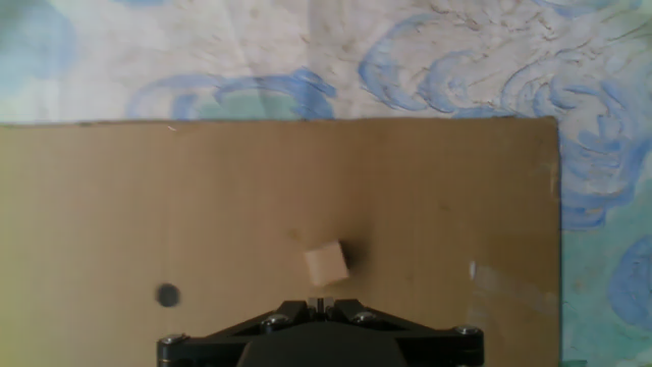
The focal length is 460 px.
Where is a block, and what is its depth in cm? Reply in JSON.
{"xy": [324, 258], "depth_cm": 37.1}
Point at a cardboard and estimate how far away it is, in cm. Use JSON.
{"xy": [191, 205], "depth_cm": 39.5}
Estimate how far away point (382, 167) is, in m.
0.404
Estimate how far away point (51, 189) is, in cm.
39.0
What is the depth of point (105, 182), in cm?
39.2
